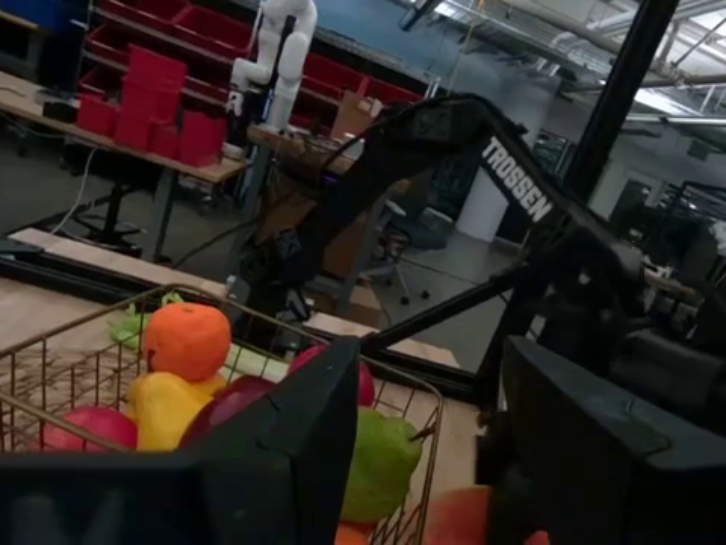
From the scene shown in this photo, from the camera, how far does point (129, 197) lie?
340.4 centimetres

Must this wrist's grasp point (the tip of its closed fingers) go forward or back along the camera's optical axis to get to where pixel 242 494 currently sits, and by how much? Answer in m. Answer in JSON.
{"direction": "back", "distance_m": 0.065}

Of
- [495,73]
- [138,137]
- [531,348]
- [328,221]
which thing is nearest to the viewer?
[531,348]

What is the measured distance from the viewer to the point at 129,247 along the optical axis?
9.081ft

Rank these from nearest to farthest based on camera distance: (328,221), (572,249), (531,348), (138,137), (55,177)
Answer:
(531,348) → (572,249) → (328,221) → (138,137) → (55,177)

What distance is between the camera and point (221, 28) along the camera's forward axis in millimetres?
3587

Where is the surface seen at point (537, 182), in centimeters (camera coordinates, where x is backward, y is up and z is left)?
(-41.8, 7.8, -15.3)

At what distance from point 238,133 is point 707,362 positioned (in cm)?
242.2

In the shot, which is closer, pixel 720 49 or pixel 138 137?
pixel 138 137

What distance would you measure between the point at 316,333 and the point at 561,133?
17.388 feet

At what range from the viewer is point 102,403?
0.483 m

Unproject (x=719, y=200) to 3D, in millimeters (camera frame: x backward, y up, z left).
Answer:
(-4715, 730, -3615)

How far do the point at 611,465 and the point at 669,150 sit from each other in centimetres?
594.2

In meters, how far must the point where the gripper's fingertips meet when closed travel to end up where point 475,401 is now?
0.707

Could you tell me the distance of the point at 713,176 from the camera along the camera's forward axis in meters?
4.859

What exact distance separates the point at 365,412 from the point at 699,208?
223.36 inches

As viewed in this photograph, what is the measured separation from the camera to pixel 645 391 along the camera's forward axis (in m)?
0.345

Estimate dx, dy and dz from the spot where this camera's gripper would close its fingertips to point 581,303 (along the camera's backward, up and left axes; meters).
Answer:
(-0.259, -0.004, -0.152)

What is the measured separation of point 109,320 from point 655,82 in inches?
213.66

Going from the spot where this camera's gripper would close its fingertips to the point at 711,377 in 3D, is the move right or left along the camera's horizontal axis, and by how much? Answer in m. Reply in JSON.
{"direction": "right", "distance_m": 0.231}

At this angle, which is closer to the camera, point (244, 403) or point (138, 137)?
point (244, 403)

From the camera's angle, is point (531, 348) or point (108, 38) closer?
point (531, 348)

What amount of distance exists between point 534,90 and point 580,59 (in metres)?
0.524

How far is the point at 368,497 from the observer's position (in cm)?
32.6

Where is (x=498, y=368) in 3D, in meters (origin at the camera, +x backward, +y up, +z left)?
(-0.746, -0.149, -0.210)

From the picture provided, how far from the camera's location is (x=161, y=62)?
198.3 cm

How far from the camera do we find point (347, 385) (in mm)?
86
